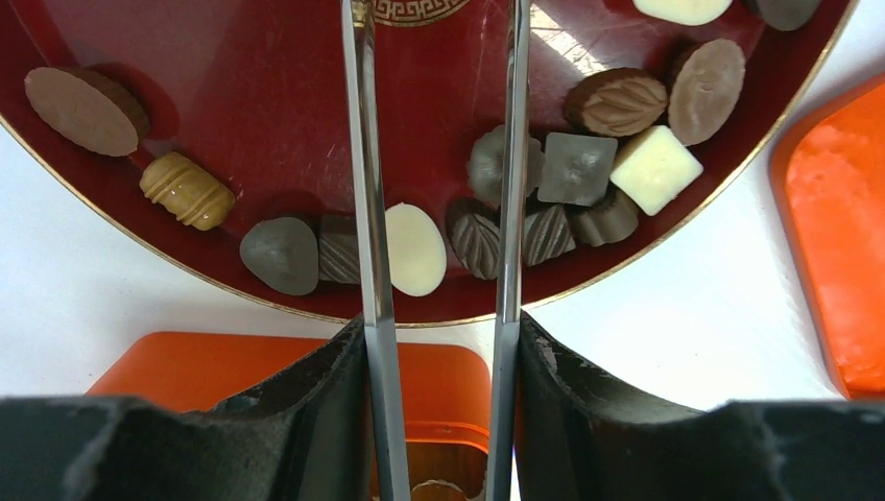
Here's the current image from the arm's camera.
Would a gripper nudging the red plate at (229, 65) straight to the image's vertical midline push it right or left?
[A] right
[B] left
A
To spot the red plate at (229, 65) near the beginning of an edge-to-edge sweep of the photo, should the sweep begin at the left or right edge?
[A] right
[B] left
B
